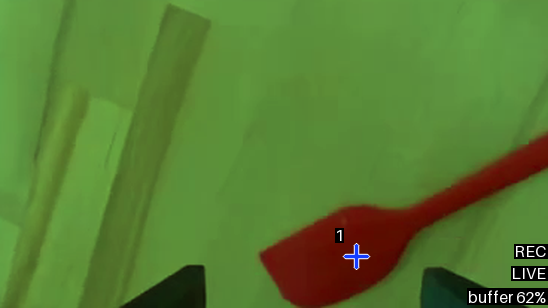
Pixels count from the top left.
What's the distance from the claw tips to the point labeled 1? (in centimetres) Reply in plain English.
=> I estimate 11 centimeters.
